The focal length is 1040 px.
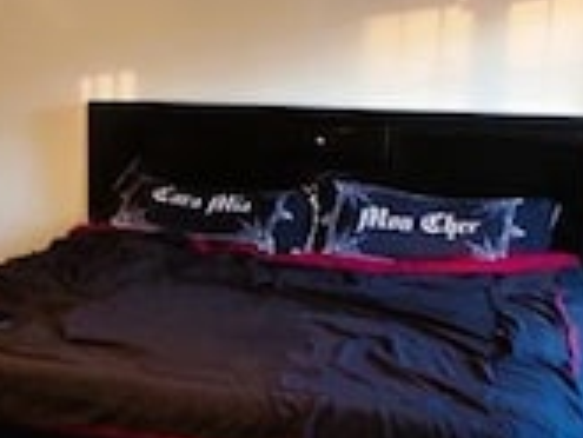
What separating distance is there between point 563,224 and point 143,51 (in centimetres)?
171

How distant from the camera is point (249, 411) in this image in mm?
2028

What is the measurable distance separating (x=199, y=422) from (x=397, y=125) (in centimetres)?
195

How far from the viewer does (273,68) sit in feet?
13.0

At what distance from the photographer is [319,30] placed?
12.7ft

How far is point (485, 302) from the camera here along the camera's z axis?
2983 mm

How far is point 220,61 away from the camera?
4.01 m

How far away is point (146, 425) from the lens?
206 centimetres

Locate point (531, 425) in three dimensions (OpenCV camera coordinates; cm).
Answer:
(43, 39, 199)

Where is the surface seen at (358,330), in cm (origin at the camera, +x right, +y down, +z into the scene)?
(15, 28, 261)

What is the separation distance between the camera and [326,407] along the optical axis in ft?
6.60

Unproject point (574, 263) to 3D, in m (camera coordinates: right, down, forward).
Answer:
(0.89, 0.15, 3.50)

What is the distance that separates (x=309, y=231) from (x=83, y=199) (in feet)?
3.74

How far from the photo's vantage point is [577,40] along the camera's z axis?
3632mm

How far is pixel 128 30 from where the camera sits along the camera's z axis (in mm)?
4116

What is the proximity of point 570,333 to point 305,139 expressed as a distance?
4.74 feet
